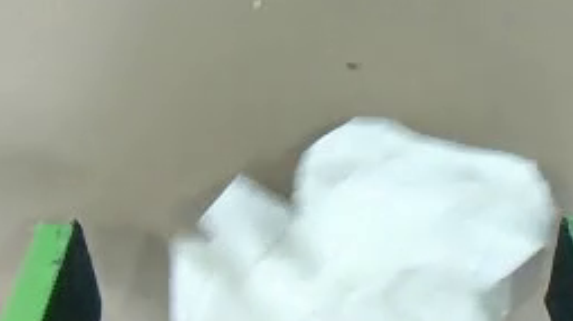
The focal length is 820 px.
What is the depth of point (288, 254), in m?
0.131
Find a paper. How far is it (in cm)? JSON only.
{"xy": [360, 290], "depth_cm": 13.2}
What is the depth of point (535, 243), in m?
0.138
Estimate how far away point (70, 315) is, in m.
0.115
